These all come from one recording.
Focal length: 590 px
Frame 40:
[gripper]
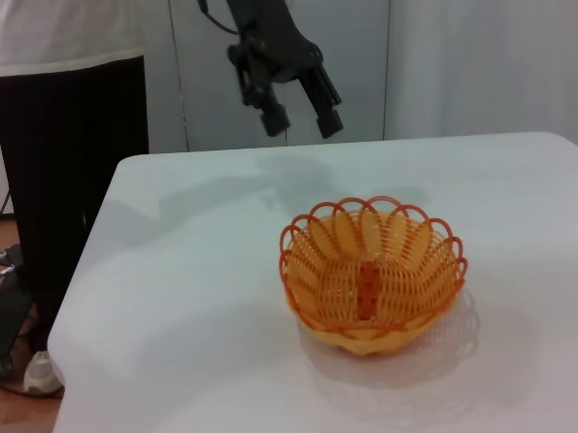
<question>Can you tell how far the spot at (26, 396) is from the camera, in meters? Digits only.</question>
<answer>1.39</answer>
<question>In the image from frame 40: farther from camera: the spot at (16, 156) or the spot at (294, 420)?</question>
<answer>spot at (16, 156)</answer>
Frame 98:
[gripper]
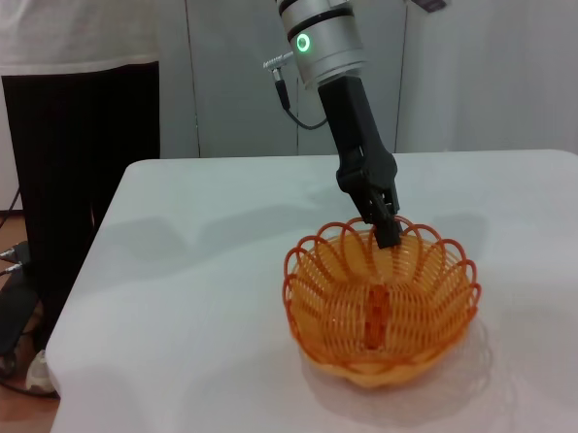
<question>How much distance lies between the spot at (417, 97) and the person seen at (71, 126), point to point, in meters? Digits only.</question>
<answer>0.96</answer>
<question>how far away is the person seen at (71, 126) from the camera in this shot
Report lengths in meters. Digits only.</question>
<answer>1.21</answer>
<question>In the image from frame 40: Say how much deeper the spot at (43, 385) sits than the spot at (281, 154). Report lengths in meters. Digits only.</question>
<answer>0.60</answer>
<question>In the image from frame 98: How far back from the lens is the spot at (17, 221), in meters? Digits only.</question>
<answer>2.08</answer>
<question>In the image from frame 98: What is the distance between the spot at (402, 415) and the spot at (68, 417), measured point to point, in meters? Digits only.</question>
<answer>0.21</answer>
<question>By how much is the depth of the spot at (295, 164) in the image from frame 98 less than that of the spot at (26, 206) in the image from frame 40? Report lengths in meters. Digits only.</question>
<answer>0.53</answer>
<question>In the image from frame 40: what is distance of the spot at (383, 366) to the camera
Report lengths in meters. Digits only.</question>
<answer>0.41</answer>
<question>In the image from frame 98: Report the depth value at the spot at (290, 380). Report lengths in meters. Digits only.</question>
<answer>0.41</answer>
